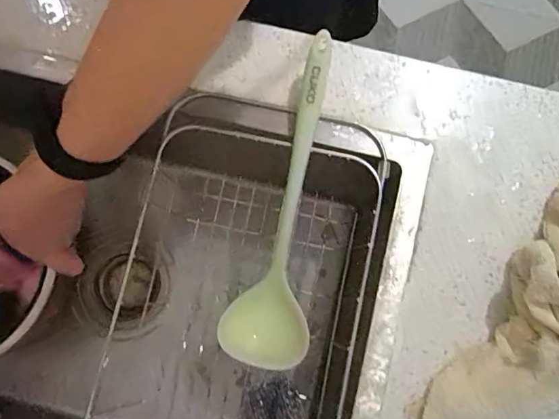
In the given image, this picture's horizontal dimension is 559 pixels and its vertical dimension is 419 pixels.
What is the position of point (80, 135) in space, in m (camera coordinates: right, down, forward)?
(-0.130, -0.048, 0.318)

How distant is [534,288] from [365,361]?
14.6 centimetres

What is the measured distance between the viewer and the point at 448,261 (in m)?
0.423

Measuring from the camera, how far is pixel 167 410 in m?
0.566

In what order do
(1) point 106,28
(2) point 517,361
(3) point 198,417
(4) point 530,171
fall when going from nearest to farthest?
(1) point 106,28, (2) point 517,361, (4) point 530,171, (3) point 198,417

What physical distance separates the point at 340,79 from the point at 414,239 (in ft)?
0.531

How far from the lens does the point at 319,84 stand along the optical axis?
1.334 ft

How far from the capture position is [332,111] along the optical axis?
17.38 inches

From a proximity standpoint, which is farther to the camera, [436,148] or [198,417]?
[198,417]

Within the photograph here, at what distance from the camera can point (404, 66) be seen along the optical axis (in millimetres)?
449

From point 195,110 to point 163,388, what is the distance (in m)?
0.337

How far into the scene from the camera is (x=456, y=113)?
44.7cm

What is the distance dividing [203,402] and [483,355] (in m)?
0.329

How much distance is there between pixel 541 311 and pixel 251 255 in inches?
13.33

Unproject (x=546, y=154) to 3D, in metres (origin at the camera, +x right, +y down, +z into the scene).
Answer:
(0.246, -0.050, 0.437)

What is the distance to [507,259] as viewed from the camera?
41.8 cm

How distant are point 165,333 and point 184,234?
0.124m

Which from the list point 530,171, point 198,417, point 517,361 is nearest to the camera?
point 517,361

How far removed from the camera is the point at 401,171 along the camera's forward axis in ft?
1.415

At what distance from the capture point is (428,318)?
415 millimetres

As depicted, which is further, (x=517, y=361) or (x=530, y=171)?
(x=530, y=171)

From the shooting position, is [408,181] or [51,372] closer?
[408,181]

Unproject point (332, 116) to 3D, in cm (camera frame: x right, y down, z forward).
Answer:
(4.8, -8.5, 44.0)
